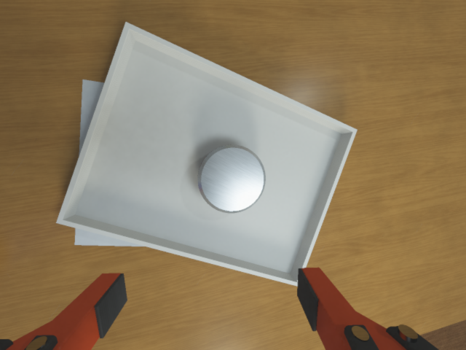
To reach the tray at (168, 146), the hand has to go left.
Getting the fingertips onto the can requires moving 1.2 cm to the right, 2.5 cm up and 14.0 cm forward.
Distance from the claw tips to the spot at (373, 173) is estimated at 32.1 cm.
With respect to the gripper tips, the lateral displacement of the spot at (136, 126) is 10.8 cm to the left.
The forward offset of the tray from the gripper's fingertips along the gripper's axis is 16.7 cm.
